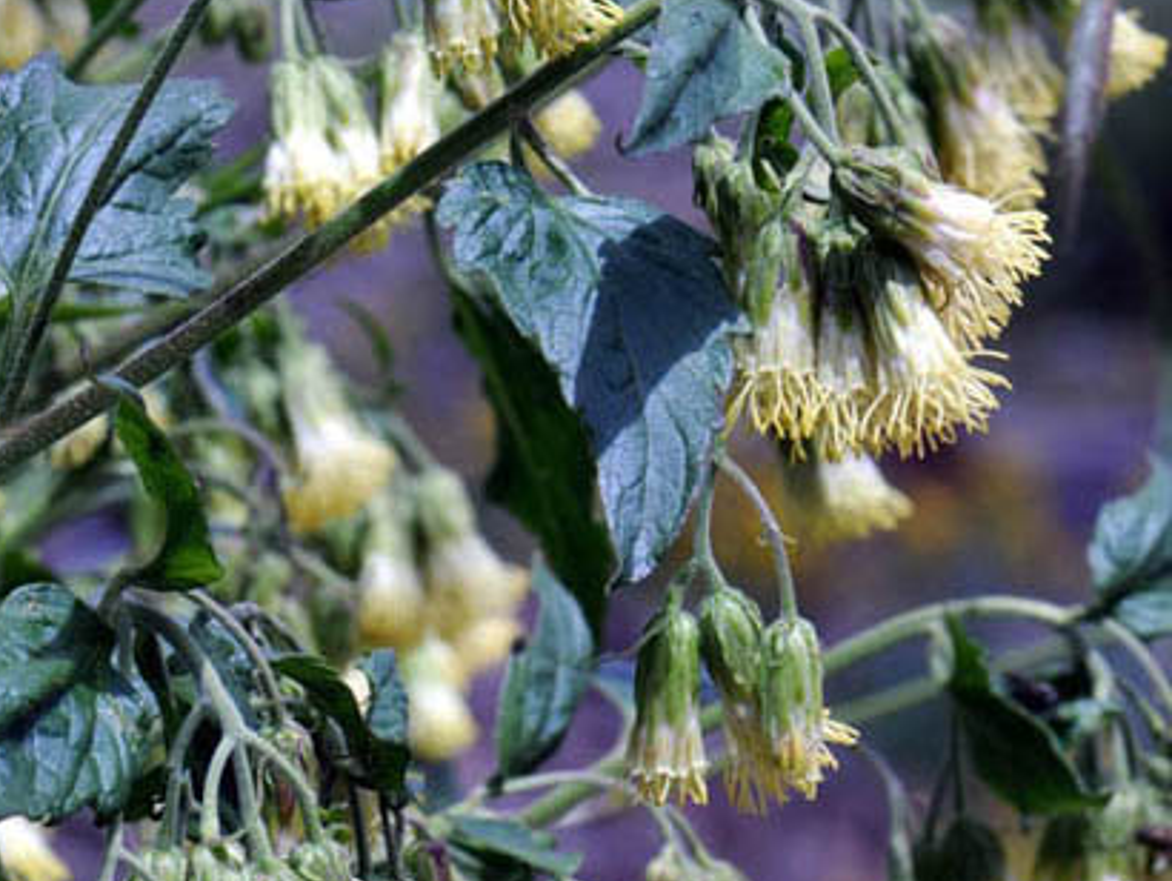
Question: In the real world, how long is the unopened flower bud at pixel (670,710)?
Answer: 1.8 centimetres

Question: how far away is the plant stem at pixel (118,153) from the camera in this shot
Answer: 27.3 centimetres

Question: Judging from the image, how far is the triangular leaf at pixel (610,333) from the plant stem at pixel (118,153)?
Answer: 4.1 centimetres

